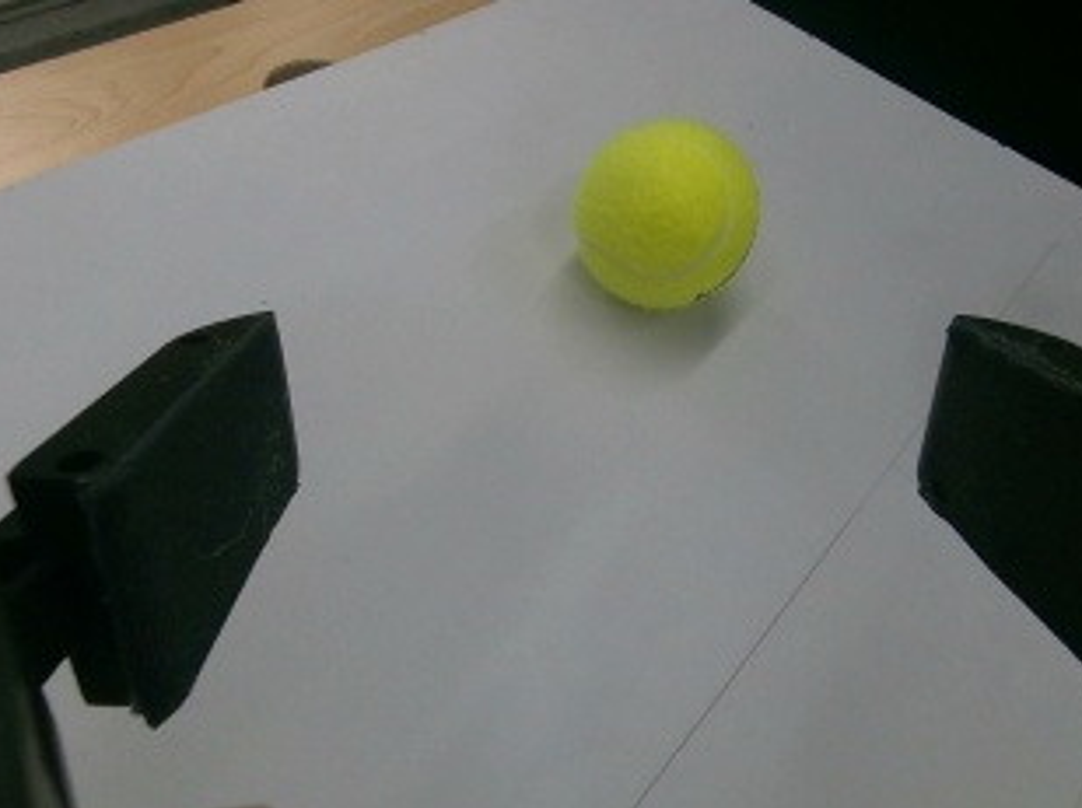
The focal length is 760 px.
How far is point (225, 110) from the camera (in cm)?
32.4
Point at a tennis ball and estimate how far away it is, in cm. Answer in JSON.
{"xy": [667, 197], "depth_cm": 24.5}
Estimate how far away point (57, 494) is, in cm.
6.3
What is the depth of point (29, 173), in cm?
31.3
